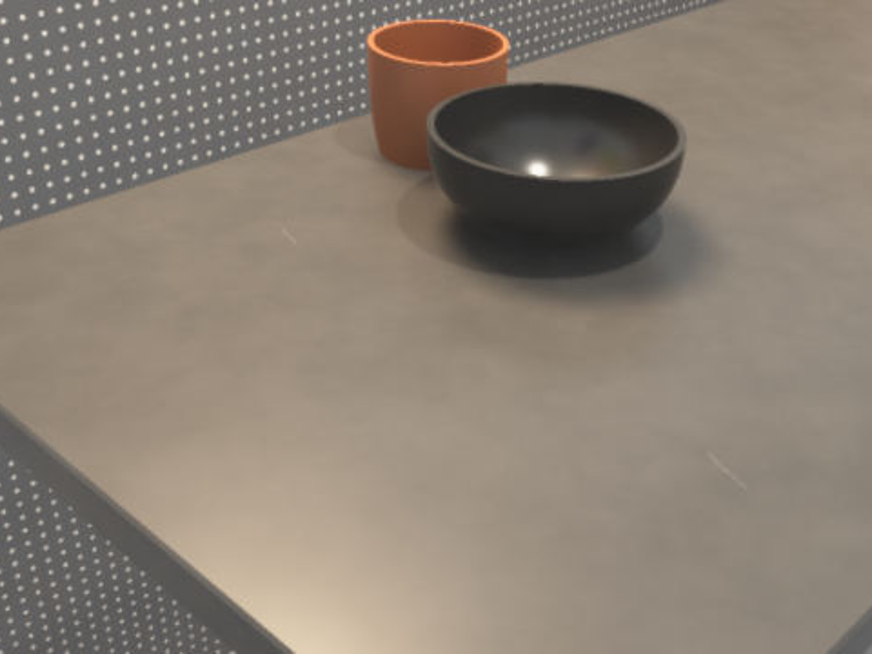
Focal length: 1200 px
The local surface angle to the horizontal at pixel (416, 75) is 90°.
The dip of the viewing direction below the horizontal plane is 31°.
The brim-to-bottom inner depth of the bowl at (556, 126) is 2.6 inches.
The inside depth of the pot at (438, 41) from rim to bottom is 3.0 inches.
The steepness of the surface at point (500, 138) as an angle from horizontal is 61°.
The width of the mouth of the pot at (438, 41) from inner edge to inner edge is 3.7 inches.
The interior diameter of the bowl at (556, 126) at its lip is 6.2 inches.
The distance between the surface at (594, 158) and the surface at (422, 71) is 5.3 inches.
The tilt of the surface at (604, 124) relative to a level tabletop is 76°.
